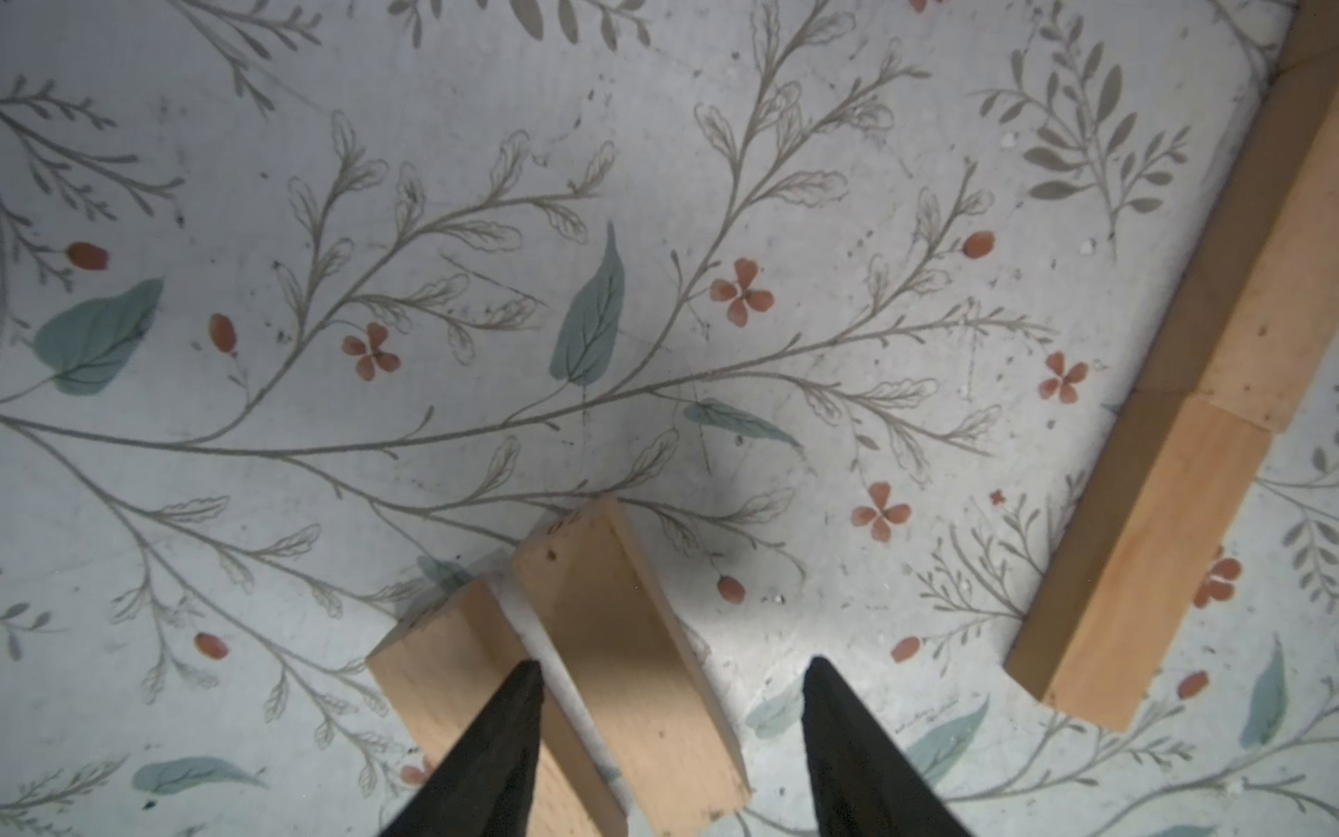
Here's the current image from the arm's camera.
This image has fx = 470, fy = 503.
Q1. Guess the length of the tan block at (1183, 455).
A1. 2.9 inches

Q2. Where along the depth axis is the tan block at (1183, 455), counting from the camera?
A2. 4.2 inches

